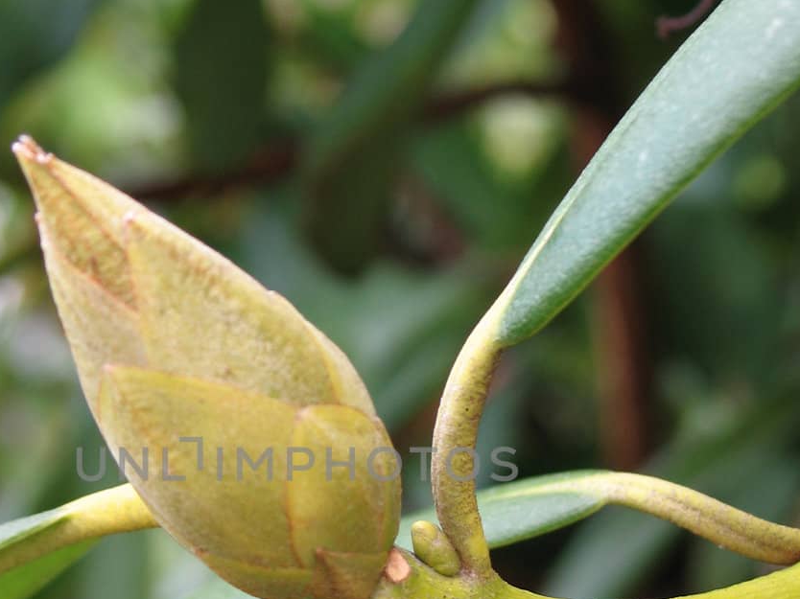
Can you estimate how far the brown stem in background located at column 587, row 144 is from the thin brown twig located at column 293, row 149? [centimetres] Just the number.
3.9
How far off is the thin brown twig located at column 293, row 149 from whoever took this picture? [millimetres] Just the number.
289
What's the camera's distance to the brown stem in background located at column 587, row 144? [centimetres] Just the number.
27.6
